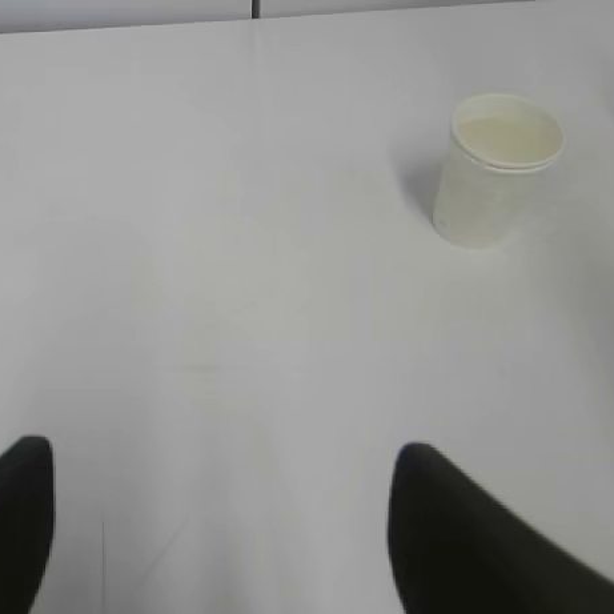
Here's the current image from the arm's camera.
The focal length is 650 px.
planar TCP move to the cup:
Right by 18.0 centimeters, up by 1.6 centimeters.
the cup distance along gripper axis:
32.7 centimeters.
